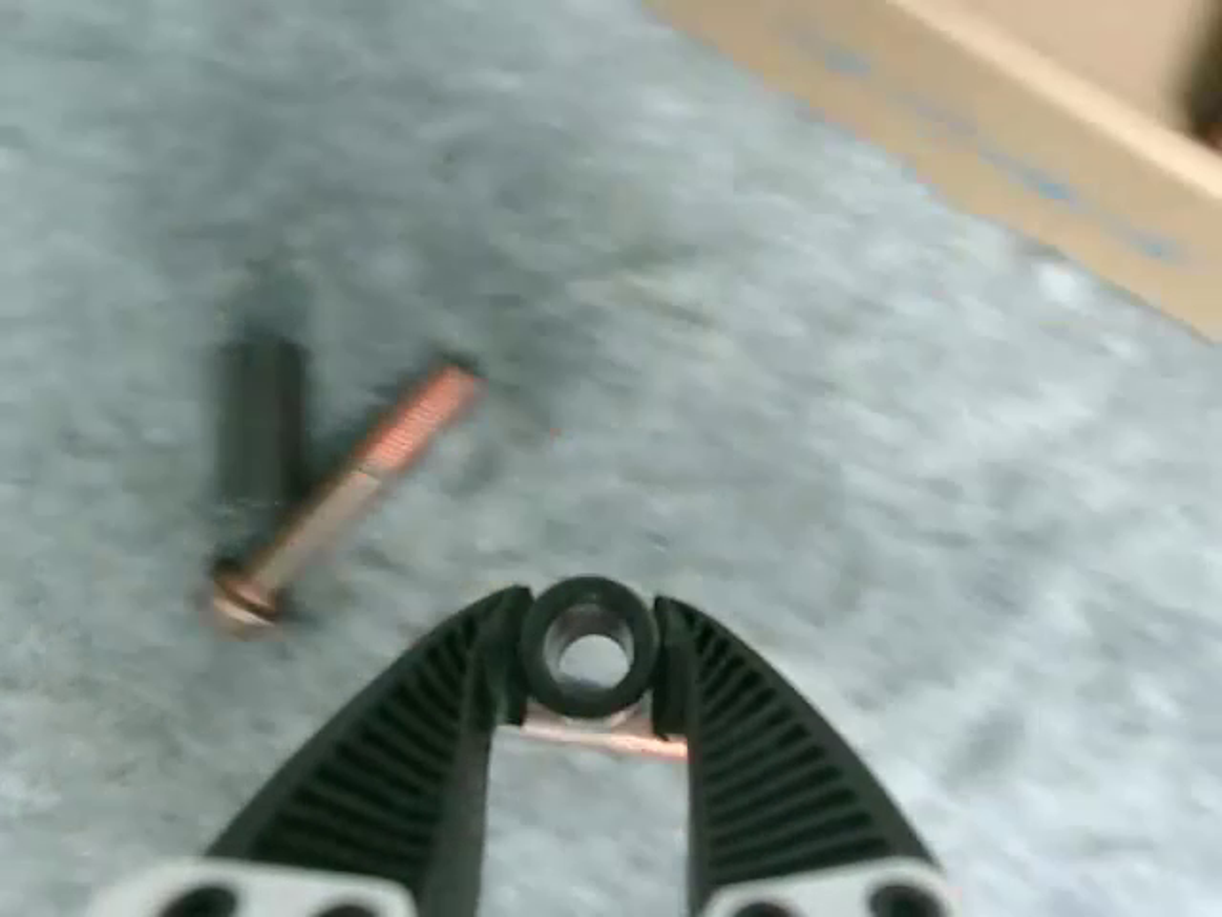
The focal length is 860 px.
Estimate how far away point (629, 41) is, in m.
0.18
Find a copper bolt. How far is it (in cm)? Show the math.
Pixel: (243, 591)
Edges: (220, 620), (478, 379)
Size in the image = √((478 - 220)² + (620 - 379)²) = 353 px
Physical size ≈ 7.8 cm
Depth = focal length × physical size / size in the image = 860 × 7.8 / 353 = 19.0 cm
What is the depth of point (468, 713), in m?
0.10
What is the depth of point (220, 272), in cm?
19.0
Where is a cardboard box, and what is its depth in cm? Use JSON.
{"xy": [1041, 109], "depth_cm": 13.7}
